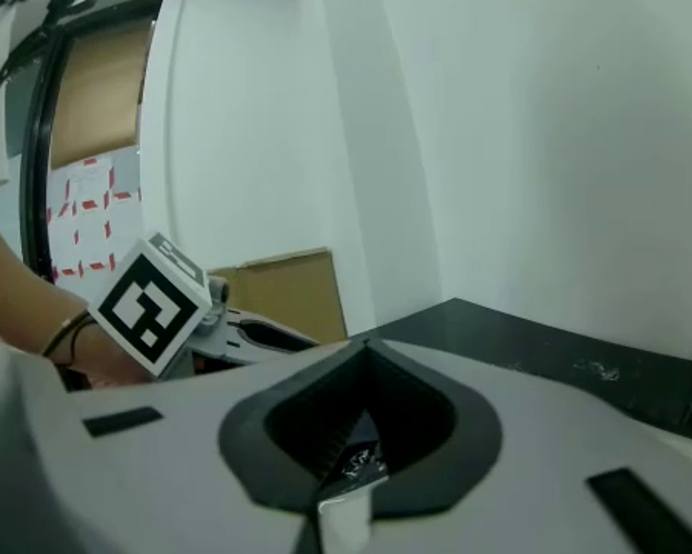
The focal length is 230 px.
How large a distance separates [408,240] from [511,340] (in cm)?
31.5

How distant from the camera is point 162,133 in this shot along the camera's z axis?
2.036 ft

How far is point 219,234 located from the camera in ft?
2.48

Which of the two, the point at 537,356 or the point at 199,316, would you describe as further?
the point at 537,356

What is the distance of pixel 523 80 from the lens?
22.3cm

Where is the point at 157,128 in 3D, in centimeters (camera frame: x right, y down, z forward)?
(-71.0, -50.0, 61.1)

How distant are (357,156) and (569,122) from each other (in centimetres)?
41.6

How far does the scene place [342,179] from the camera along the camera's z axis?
0.54m

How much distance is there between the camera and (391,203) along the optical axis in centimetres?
51.8

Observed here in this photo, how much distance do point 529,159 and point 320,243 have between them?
702mm

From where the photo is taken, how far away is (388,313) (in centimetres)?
56.2

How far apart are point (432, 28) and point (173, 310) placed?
678 millimetres

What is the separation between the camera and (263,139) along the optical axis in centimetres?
73.0

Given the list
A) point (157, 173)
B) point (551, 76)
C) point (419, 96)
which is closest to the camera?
point (551, 76)

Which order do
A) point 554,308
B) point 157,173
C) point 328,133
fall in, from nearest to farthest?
point 554,308 < point 328,133 < point 157,173

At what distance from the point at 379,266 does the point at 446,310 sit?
18.3 cm

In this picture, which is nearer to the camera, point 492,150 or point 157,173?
point 492,150

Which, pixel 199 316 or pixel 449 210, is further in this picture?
pixel 449 210

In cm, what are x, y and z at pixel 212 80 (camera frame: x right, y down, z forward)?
(-53.9, -72.2, 63.0)

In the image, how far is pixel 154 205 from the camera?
668 mm

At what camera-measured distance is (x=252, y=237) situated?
79.0 centimetres

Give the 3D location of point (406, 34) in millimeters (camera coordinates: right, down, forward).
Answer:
(153, -628, 390)

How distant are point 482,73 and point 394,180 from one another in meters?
0.30
